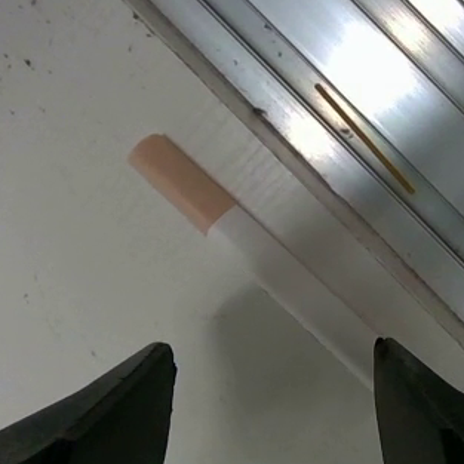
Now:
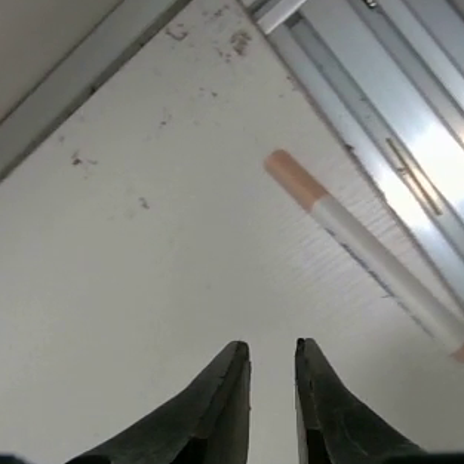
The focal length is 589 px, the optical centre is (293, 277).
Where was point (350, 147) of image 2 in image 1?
[260, 111]
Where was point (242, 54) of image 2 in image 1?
out of view
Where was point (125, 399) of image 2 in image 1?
out of view
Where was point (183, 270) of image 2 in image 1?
[53, 335]
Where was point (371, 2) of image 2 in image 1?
out of view
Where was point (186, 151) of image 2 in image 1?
[10, 160]
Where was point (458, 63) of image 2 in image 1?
out of view
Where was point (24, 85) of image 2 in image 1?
out of view
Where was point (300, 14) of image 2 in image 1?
out of view
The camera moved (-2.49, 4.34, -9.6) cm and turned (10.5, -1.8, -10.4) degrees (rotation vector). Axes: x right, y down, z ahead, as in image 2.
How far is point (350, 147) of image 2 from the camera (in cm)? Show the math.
In image 1: (260, 111)
Lens distortion: small
Without the rotation = (260, 111) rotated by (-10.5, 1.8, 10.4) degrees = (299, 221)
Shift in y = 221 - 147 = 74 px
Pixels from centre = 221 - 277 = -56 px
Depth = (focal length × move down - pixels from centre × move ahead) / shift = (589 × 4.34 - (-56) × (-9.6)) / 74 = (2556.26 - 537.6) / 74 = 2018.66 / 74 = 27.3 cm
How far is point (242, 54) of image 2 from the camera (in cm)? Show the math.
In image 1: out of view, so can't triangulate
Estimated depth ≈ 27.3 cm
